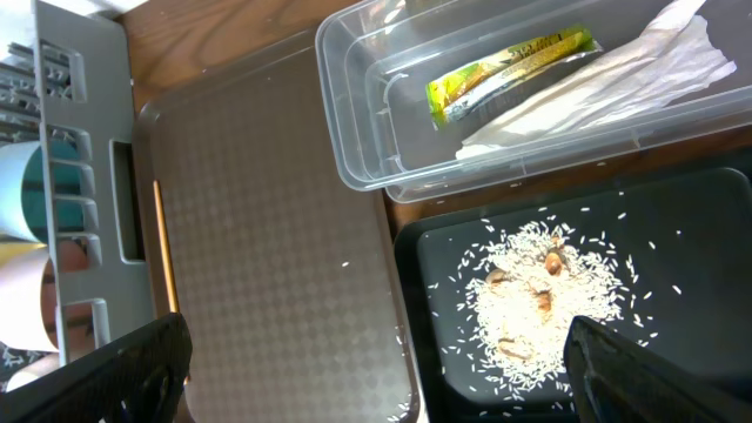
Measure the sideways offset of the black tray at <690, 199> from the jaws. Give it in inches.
Probably 9.2 inches to the right.
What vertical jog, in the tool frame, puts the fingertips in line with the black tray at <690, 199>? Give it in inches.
Shift 1.5 inches down.
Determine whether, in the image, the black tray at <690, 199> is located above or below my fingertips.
In the image, the black tray at <690, 199> is above the fingertips.
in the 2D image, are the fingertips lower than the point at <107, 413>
No.
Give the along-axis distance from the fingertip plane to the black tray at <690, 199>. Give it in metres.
Around 0.186 metres to go.
